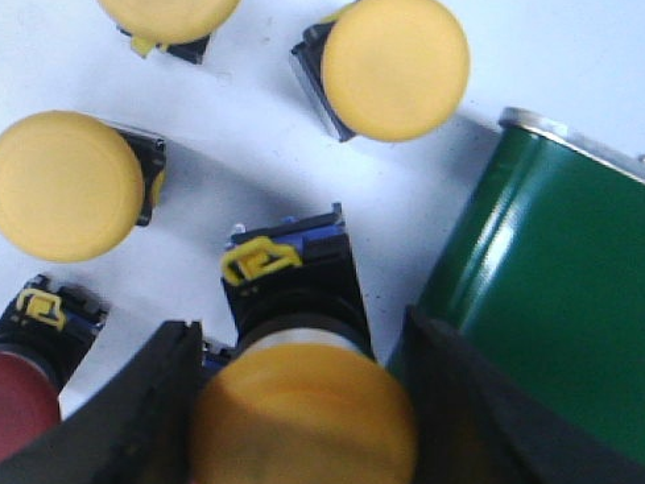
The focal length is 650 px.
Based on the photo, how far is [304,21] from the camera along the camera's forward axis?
0.755 ft

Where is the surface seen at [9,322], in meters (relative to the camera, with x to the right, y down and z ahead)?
(-0.098, 0.025, 0.202)

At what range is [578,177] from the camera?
0.601 ft

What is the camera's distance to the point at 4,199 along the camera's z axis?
0.157 metres

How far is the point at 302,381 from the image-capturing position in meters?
0.105

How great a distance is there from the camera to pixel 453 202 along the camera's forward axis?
254 millimetres

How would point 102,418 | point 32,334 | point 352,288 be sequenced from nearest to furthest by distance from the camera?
point 102,418
point 352,288
point 32,334

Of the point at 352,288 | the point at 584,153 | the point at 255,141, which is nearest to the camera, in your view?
the point at 352,288

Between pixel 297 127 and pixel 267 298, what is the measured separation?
4.32 inches

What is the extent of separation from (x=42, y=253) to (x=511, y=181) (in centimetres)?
12.7

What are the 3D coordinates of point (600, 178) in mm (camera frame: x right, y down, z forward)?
(78, -18, 184)

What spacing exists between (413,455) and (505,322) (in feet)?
0.295

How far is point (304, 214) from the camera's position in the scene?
0.805ft

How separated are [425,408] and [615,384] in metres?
0.111

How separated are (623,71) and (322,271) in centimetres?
17.4

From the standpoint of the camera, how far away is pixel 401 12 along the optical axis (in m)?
0.162

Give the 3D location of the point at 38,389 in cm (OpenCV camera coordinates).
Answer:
(-7.4, 3.9, 17.0)

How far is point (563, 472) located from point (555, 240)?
124mm

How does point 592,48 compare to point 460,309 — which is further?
point 592,48

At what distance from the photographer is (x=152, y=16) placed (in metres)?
0.153

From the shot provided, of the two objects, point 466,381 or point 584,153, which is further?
point 584,153

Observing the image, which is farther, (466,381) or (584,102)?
(584,102)

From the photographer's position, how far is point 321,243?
14.9 cm
